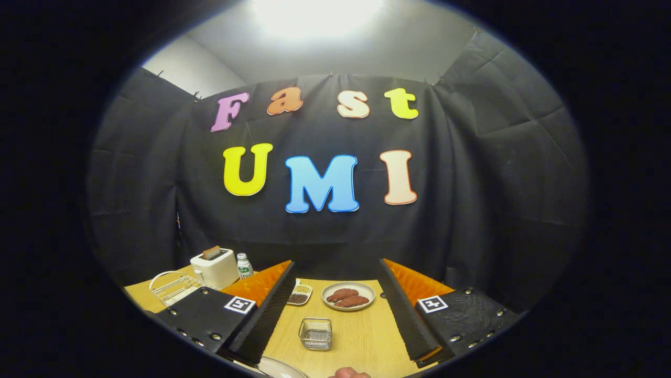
Say the depth of the white toaster at (x=214, y=266). A rough figure will do.
45 centimetres
How far is the small bottle at (x=243, y=266) from me, looking through this camera? A rough figure will do.
51 centimetres
The surface at (x=482, y=172) or the surface at (x=195, y=231), farther from camera?
the surface at (x=195, y=231)
What's the spatial distance between the surface at (x=463, y=133) and the white toaster at (x=214, y=266)? A rough figure will do.
132 centimetres
